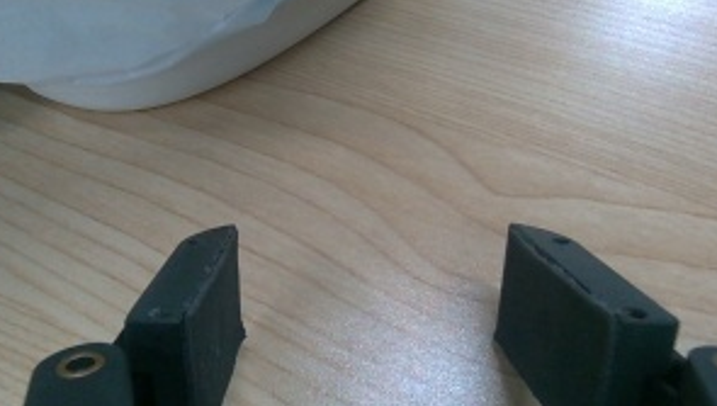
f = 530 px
Which one is closer to the lens, point (x=577, y=331) or point (x=475, y=317), in this image?
[1] point (x=577, y=331)
[2] point (x=475, y=317)
=> [1] point (x=577, y=331)
Which one is closer to the lens, point (x=552, y=382) or point (x=676, y=3), in this image?
[1] point (x=676, y=3)
[2] point (x=552, y=382)
=> [2] point (x=552, y=382)
Looking at this photo, what's the depth of point (x=181, y=326)?
[1] 14 mm
[2] 30 mm
[3] 64 mm
=> [3] 64 mm
Compute the norm of the vector from point (x=652, y=399) to point (x=552, y=382).
=> 14 mm
What's the camera depth reading for point (x=652, y=399)?
[1] 624 mm
[2] 67 mm
[3] 297 mm
[4] 141 mm
=> [2] 67 mm
Where along the depth axis is point (x=638, y=365), counting from the camera?
[1] 40 mm
[2] 67 mm
=> [2] 67 mm
